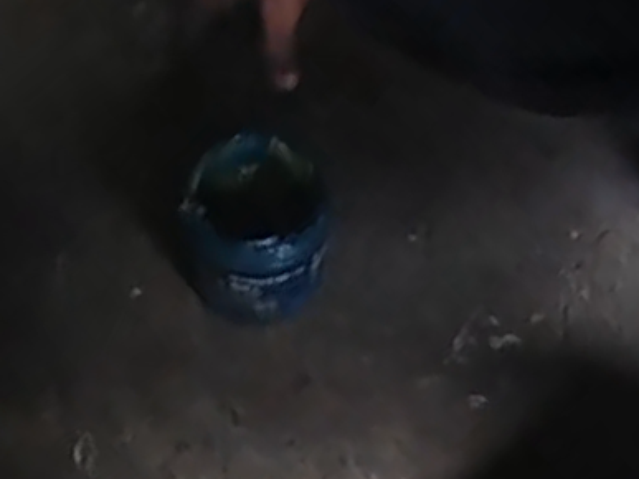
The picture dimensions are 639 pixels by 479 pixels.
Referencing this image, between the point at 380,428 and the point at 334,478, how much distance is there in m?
0.046

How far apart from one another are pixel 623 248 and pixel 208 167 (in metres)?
0.308

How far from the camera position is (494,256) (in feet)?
2.364

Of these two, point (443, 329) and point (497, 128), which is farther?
point (497, 128)

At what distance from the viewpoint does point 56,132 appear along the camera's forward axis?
30.89 inches

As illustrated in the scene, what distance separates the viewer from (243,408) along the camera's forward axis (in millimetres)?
657

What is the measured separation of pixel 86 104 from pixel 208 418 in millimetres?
286

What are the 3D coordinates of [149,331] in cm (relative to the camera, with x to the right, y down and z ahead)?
(-11.4, 6.1, 67.8)

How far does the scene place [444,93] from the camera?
76.4cm

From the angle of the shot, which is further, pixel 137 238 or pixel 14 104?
pixel 14 104

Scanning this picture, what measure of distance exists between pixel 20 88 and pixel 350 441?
0.384 metres

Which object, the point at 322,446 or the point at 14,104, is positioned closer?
the point at 322,446

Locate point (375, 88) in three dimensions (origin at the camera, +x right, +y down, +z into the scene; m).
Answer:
(0.041, -0.112, 0.749)

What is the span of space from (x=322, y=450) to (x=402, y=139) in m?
0.242

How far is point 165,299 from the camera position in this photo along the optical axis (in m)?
0.687

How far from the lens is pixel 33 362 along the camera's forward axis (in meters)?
0.668

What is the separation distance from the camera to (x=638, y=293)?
720 millimetres

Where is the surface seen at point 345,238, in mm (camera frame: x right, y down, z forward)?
(19, -1, 722)

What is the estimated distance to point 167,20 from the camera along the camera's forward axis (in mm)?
799

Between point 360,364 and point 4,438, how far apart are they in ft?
0.761

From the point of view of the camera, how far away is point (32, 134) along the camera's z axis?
0.780 meters
